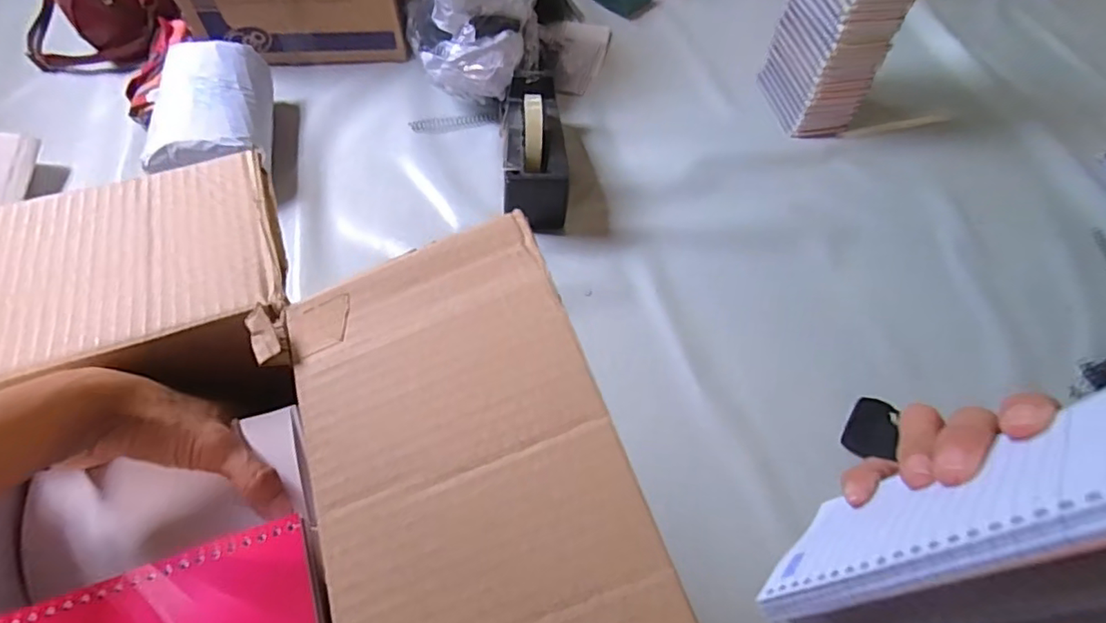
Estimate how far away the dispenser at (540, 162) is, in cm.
69.6
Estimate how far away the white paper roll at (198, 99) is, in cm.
68.8
